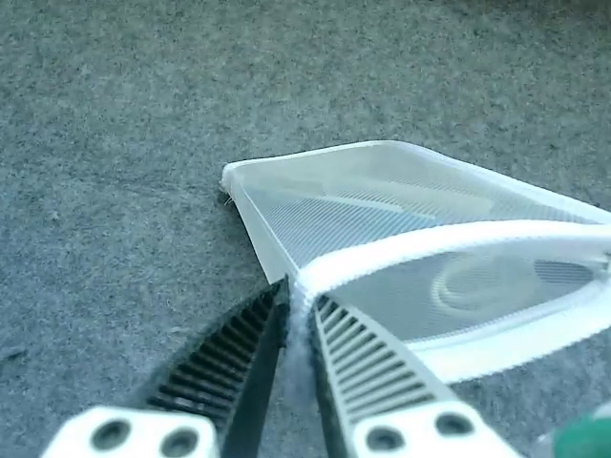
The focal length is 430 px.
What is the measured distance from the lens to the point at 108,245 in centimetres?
30.0

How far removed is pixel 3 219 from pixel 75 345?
0.341 ft

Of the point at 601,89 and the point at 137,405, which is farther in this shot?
the point at 601,89

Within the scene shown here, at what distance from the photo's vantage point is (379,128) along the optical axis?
321 millimetres

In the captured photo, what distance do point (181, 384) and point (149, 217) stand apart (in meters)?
0.236

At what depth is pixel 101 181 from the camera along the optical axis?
30.9 cm

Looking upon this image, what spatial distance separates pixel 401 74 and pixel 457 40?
5.4 cm

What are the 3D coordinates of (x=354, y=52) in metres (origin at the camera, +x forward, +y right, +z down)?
(0.332, 0.037, -0.135)

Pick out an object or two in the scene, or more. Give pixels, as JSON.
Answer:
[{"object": "pouch", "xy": [401, 215]}]

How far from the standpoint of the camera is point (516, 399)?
0.288 m

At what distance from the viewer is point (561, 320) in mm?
127

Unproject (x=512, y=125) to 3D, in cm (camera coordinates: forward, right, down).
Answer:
(32.3, 15.4, -7.7)

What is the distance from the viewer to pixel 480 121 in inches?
12.73

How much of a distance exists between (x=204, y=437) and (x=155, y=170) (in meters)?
0.267

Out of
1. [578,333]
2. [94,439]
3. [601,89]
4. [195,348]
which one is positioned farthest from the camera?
[601,89]

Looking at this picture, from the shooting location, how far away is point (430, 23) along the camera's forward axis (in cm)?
33.8

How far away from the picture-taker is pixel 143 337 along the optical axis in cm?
28.9

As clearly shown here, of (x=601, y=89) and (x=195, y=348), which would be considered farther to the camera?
(x=601, y=89)
